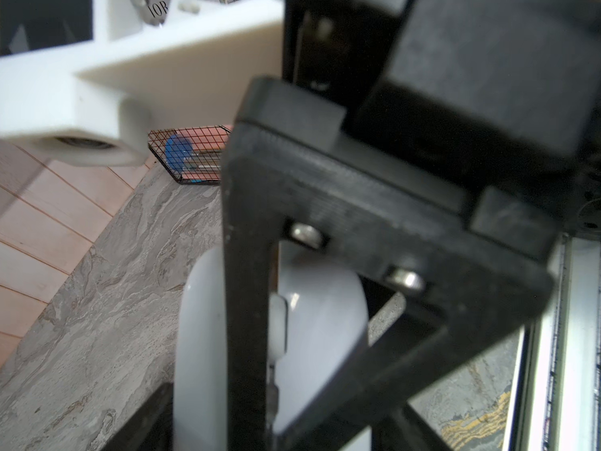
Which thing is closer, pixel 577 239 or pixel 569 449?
pixel 569 449

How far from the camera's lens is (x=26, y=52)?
6.0cm

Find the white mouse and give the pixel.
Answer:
(324,331)

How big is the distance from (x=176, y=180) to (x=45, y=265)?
0.298 m

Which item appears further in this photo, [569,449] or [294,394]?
[569,449]

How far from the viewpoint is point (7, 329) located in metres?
0.441

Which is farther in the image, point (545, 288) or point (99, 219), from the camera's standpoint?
point (99, 219)

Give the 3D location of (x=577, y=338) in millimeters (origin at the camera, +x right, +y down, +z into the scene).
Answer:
(260, 101, 281)

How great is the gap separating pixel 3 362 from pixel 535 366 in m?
0.807

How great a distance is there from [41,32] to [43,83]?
13mm

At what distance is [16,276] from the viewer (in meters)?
0.443

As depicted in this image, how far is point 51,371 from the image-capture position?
0.393 metres

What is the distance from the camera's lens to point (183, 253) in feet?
1.485

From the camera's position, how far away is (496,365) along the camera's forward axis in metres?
0.281

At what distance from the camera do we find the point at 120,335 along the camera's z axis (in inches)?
15.67

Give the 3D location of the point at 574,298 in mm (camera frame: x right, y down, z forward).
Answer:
(272, 70, 298)

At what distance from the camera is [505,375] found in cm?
27.6

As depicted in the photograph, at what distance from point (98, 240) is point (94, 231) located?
0.122 feet
